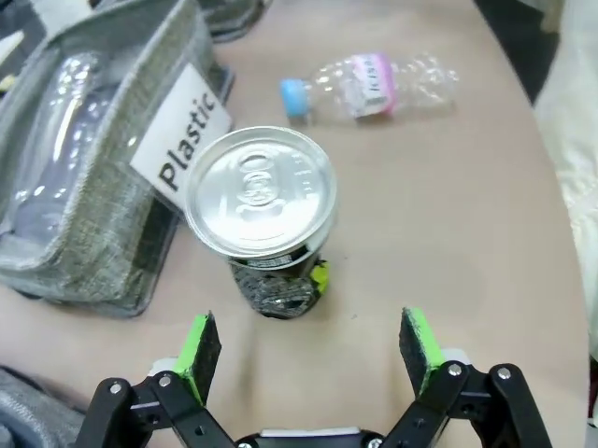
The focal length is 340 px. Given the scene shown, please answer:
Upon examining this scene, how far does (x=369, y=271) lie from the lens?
0.772ft

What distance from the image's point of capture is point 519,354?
0.198 meters

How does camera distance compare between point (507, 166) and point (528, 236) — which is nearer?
point (528, 236)

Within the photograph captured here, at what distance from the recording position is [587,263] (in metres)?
0.221

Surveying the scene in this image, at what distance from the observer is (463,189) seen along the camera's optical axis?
0.262m

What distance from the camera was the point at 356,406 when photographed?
7.61 inches

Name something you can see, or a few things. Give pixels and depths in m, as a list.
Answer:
- black can (263, 191): 0.117 m

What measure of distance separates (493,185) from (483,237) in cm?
5.7

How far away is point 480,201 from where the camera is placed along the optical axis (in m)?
0.257

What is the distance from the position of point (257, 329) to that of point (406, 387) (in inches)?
4.20

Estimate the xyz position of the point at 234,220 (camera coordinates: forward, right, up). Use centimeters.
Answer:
(11.3, -2.2, 0.3)

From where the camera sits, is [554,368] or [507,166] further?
[507,166]

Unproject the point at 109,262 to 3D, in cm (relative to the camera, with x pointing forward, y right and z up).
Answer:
(18.6, -11.7, -2.0)

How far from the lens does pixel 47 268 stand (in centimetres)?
14.6

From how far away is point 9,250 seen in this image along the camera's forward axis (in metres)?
0.234

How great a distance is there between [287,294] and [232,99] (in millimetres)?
228

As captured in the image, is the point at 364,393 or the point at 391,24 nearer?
the point at 364,393

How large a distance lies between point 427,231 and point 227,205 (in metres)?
0.180
